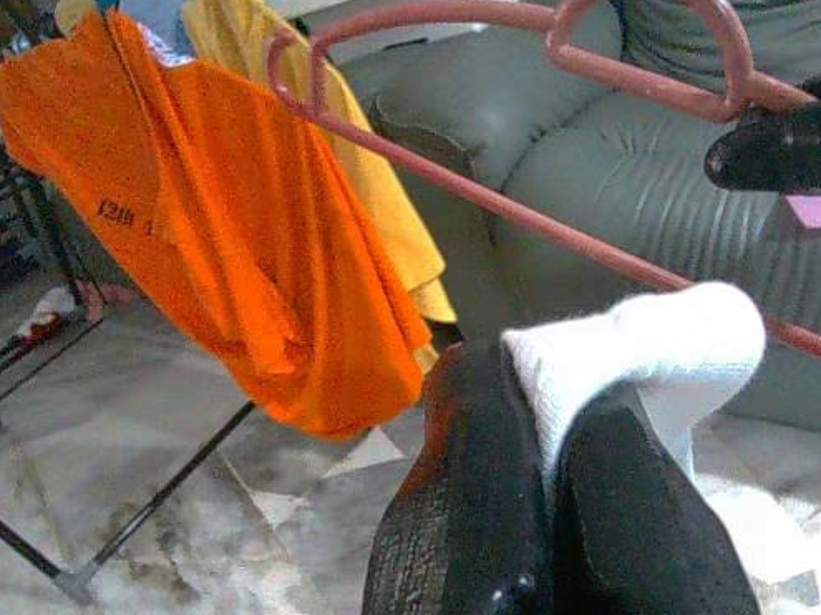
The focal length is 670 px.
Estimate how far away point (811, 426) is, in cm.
96.8
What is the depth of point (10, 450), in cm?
131.2
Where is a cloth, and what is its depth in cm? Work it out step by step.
Position in the image: (214, 194)
Opposite edges: (66, 40), (414, 400)
Size in the image = √((414 − 66)² + (400 − 40)²) = 501 px
True size ≈ 53.2 cm
Distance = focal length × true size / size in the image = 670 × 53.2 / 501 = 71.1 cm
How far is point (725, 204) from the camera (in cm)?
82.3
